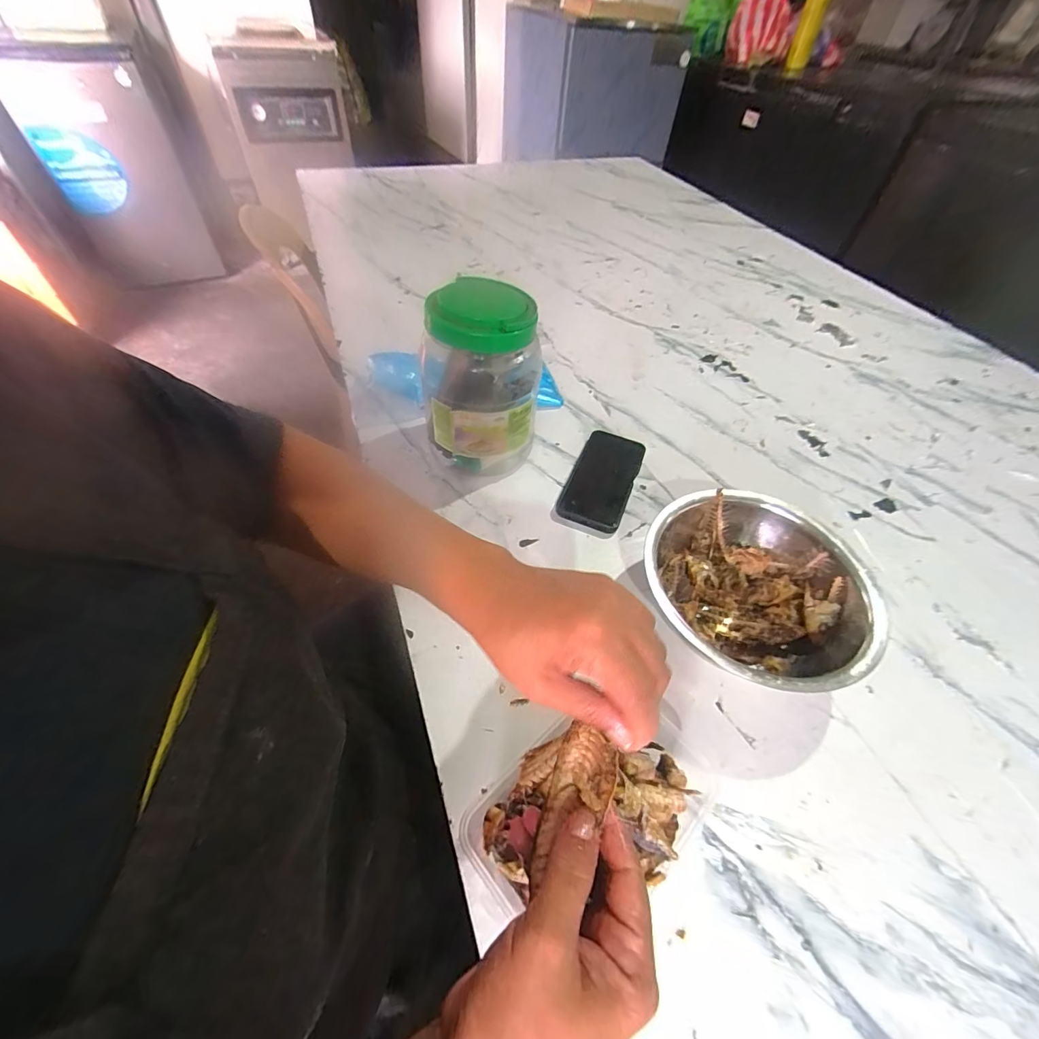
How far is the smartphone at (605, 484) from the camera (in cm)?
57.4
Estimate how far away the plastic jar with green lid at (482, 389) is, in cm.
52.8
